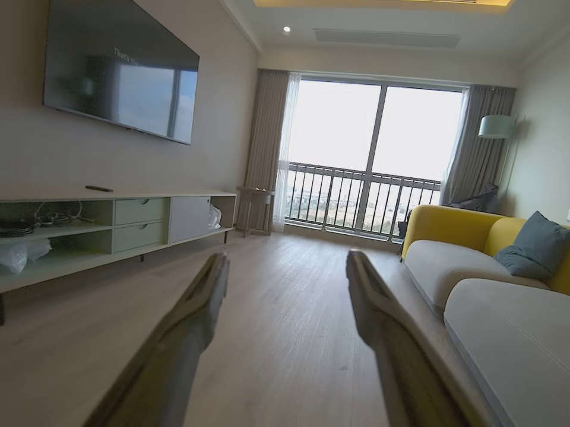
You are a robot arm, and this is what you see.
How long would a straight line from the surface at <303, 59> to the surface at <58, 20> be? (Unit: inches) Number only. 108.6
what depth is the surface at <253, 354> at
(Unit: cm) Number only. 114.6
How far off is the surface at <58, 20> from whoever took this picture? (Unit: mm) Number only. 1291
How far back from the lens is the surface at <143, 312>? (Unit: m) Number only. 1.342
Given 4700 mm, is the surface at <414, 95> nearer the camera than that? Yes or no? Yes.
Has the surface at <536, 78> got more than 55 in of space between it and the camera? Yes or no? Yes.
